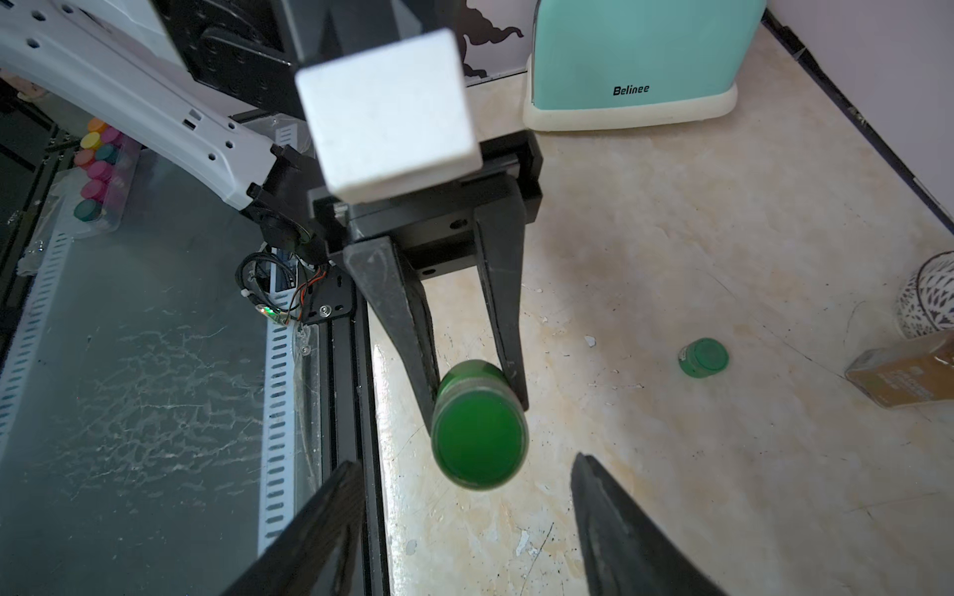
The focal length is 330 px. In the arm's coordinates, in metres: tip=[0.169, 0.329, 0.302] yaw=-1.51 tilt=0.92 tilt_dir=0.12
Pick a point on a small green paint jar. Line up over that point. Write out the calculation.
Small green paint jar: at (703, 356)
Where the gripper would land: (470, 475)
Error right in the picture ≈ 0.222 m
Error up in the picture ≈ 0.097 m
Picture right, in the arm's axes = (cos(yaw), sin(yaw)) = (cos(-1.51), sin(-1.51)) = (0.061, -0.998)
Picture up, in the arm's axes = (-sin(yaw), cos(yaw)) = (0.998, 0.061)
Move = error right × picture right + error up × picture up = 0.222 × (0.061, -0.998) + 0.097 × (0.998, 0.061) = (0.110, -0.216) m
Goal = tip + move = (0.169, 0.329) + (0.110, -0.216) = (0.279, 0.113) m
Distance to move = √(0.110² + (-0.216)²) = 0.242 m
Lined up before the move (within 0.02 m)? 0.242 ≥ 0.02, so no
